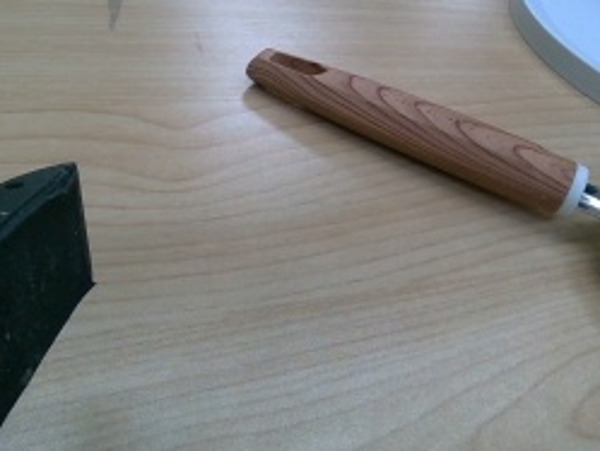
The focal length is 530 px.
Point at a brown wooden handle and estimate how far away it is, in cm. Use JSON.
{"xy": [439, 136], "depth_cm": 17.2}
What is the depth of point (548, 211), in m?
0.166
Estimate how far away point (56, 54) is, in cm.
19.8
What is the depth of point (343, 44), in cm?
23.6
